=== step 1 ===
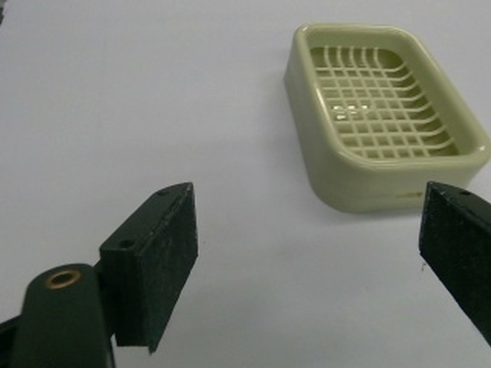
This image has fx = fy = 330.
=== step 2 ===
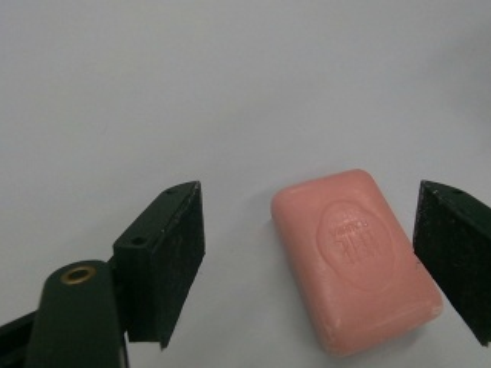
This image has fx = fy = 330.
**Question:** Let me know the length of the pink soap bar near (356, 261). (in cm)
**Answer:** I'd guess 7.4 centimetres.

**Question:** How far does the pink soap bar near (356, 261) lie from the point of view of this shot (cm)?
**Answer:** The camera is 14.0 centimetres from the pink soap bar near (356, 261).

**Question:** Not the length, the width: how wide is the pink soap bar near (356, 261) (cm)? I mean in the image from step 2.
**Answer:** 5.2 centimetres, roughly.

